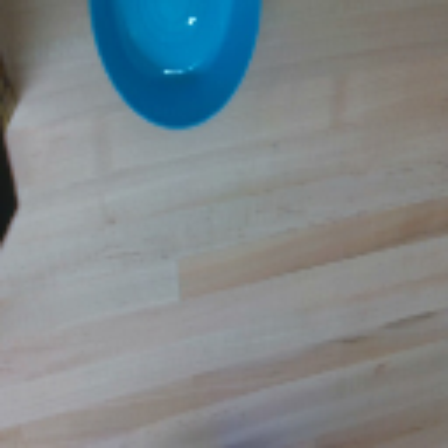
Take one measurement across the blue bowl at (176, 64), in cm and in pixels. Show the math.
Physical size ≈ 10.8 cm
Opposite edges: (106, 64), (246, 64)
Apparent size = 246 - 106 = 140 px
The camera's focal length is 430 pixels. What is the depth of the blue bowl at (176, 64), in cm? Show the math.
Depth = focal length * physical size / apparent size = 430 * 10.8 / 140 = 33.2 cm
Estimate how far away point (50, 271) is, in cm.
40.4
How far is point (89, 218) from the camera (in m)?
0.395
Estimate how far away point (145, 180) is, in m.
0.394
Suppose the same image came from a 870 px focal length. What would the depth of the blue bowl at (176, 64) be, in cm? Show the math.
Depth = focal length * physical size / apparent size = 870 * 10.8 / 140 = 67.1 cm
